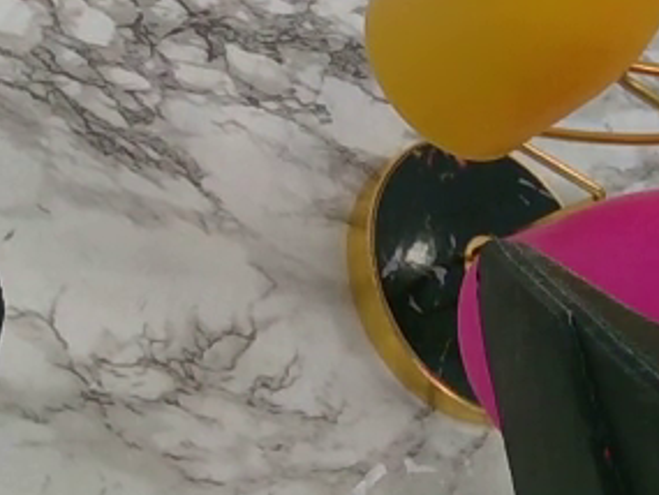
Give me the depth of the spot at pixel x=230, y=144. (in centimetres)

45.1 cm

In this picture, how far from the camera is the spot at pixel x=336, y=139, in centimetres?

48.7 cm

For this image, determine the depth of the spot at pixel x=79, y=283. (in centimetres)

38.8 cm

